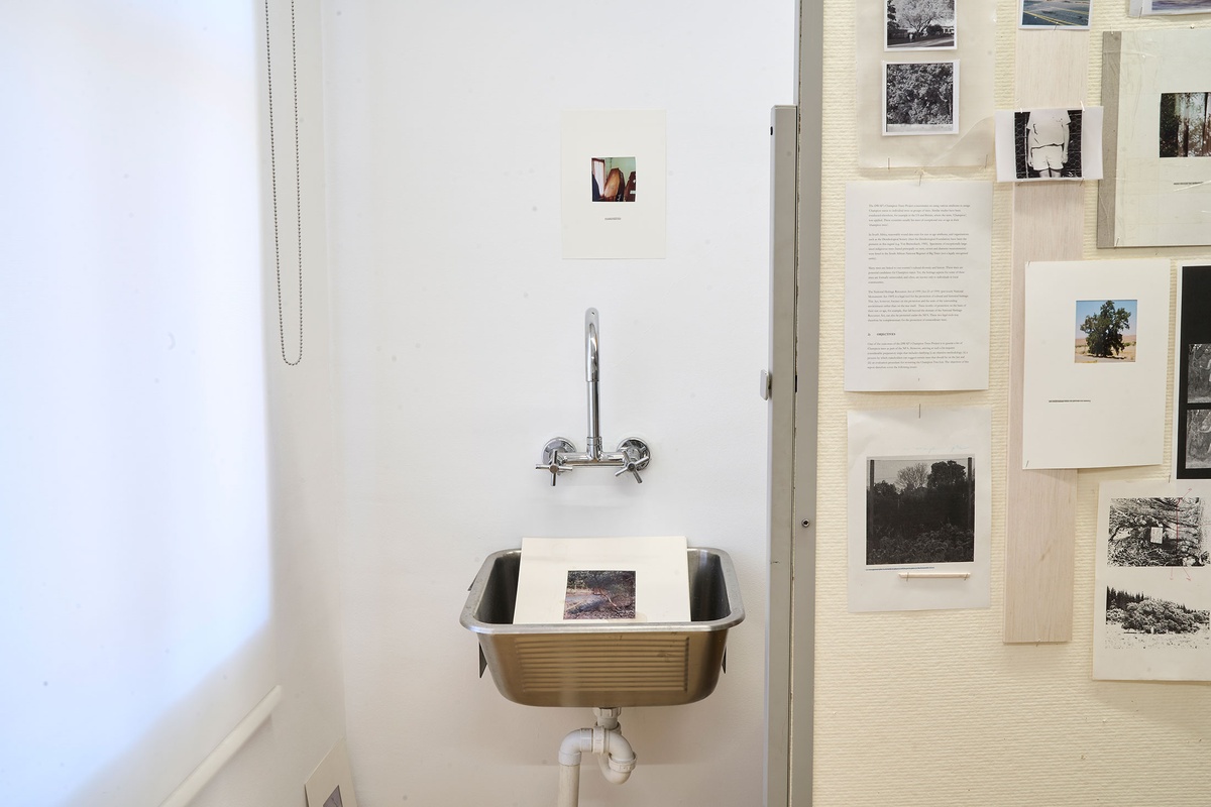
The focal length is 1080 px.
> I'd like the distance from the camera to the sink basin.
approx. 1.88 m
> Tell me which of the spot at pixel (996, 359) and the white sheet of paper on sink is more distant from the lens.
the white sheet of paper on sink
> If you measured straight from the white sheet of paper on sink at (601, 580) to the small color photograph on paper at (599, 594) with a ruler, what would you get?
approx. 0.04 m
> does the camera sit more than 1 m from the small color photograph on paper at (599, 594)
yes
